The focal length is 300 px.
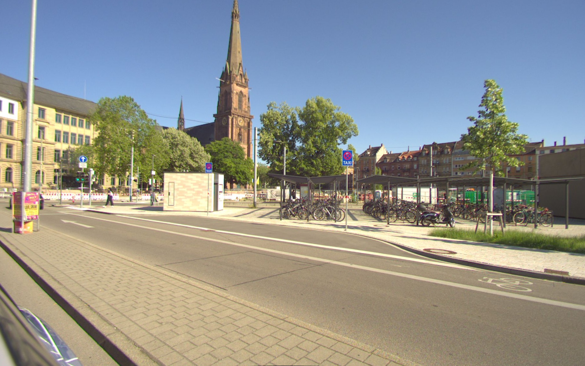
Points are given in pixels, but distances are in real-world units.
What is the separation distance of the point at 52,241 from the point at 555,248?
14.0 meters

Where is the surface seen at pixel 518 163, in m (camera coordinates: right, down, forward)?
(8.20, -0.66, 10.84)

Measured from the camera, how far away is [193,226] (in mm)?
13721

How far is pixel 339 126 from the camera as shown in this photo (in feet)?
207

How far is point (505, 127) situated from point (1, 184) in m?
80.0

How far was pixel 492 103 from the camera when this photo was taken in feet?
37.7

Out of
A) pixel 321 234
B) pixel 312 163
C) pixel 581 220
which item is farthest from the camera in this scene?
pixel 312 163

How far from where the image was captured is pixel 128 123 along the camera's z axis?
206 ft

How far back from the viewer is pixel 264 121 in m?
61.3

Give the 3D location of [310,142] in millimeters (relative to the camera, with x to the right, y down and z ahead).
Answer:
(4559, -7464, 59982)

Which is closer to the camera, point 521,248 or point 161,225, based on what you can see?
point 521,248

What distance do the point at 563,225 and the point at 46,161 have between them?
84.0 meters

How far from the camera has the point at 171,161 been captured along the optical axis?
238 ft

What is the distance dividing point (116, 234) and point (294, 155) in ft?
175

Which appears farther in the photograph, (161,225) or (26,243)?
(161,225)

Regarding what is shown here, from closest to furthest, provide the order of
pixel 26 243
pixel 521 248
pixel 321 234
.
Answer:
pixel 26 243, pixel 521 248, pixel 321 234

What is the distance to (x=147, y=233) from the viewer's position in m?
10.9

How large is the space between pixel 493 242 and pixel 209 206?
56.4 ft

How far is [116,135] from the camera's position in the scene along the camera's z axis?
60367mm

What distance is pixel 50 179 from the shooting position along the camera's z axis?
66.9m

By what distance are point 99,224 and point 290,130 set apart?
5542 cm

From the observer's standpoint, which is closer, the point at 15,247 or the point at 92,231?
the point at 15,247

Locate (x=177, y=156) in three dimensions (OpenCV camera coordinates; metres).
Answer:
(-25.32, -5.68, 69.54)
